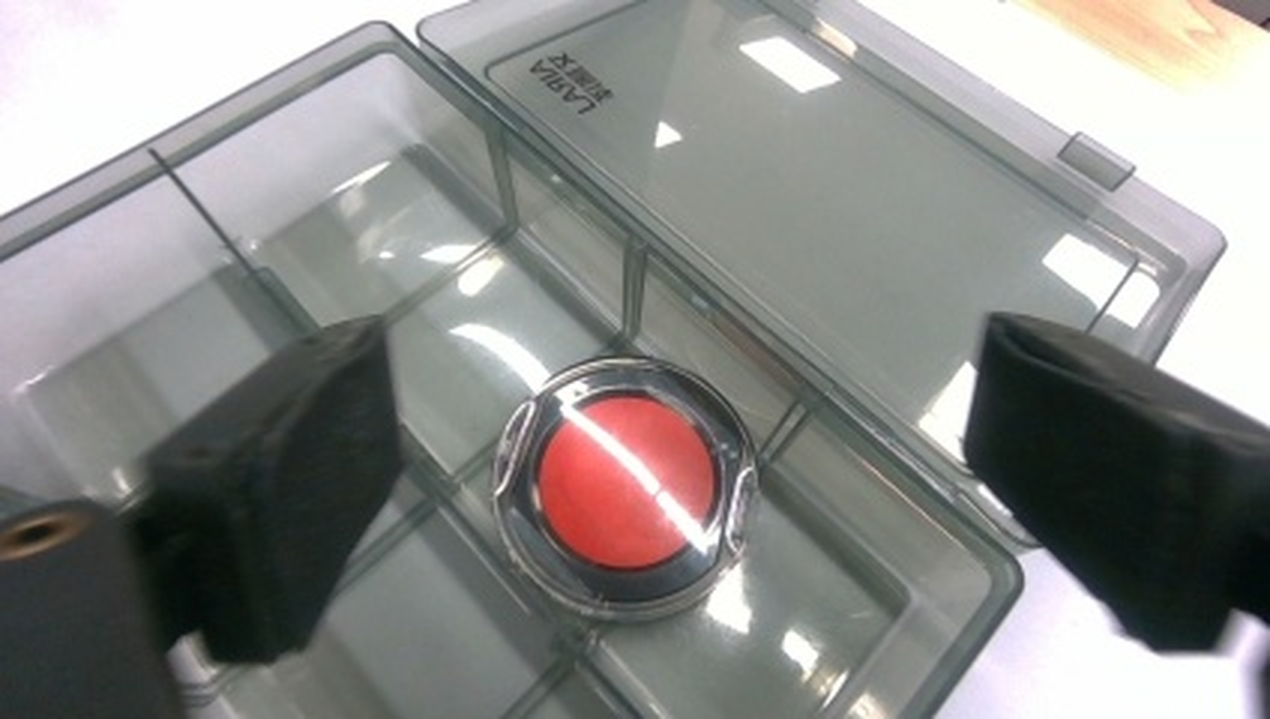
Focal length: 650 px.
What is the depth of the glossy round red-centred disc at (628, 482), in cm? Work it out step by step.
Real size ≈ 4.1 cm
Edges: (540, 482), (714, 482)
Apparent size = 714 - 540 = 174 px
Distance = focal length * real size / apparent size = 650 * 4.1 / 174 = 15.3 cm
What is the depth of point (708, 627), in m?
0.145
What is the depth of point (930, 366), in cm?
17.5
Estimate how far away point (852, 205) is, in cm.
19.9
